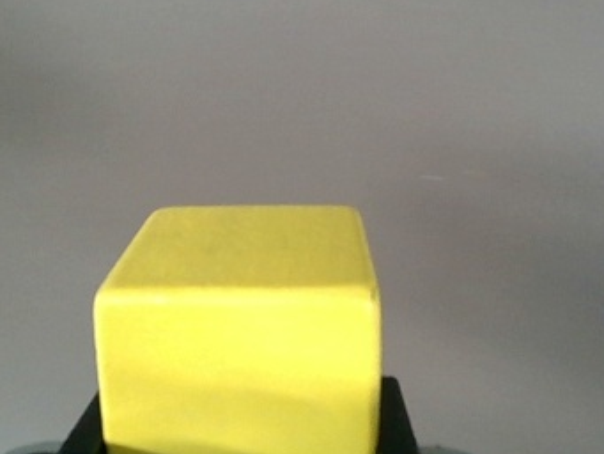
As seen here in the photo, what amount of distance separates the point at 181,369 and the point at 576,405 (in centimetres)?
42.9

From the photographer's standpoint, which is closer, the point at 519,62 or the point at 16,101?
the point at 519,62

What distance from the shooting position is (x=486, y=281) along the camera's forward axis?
463 mm

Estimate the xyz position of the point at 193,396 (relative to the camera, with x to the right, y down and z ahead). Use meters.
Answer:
(-0.019, 0.030, 0.124)

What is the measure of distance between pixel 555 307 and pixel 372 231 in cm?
13.1

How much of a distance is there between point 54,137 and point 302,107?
0.178m

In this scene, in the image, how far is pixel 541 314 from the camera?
46.5 centimetres

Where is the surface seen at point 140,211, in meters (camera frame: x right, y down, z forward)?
(-0.114, -0.011, 0.486)

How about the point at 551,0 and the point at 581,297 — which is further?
the point at 581,297

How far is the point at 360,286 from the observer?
12.0 centimetres

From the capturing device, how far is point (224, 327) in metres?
0.119

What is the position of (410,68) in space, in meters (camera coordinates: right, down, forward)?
(0.068, -0.100, 0.423)

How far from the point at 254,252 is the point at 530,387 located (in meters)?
0.400

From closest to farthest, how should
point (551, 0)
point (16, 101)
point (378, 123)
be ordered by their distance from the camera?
point (551, 0) < point (378, 123) < point (16, 101)

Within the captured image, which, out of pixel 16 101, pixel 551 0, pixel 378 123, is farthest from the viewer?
pixel 16 101

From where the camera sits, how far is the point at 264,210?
0.162 metres

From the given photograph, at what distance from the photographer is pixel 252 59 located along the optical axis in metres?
0.437

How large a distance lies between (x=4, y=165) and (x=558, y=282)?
1.290 ft

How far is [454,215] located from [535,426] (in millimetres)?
166

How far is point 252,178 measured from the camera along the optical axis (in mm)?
464

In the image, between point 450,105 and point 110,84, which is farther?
point 110,84

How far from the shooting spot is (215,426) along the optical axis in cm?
12.6

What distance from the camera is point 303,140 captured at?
1.475 ft
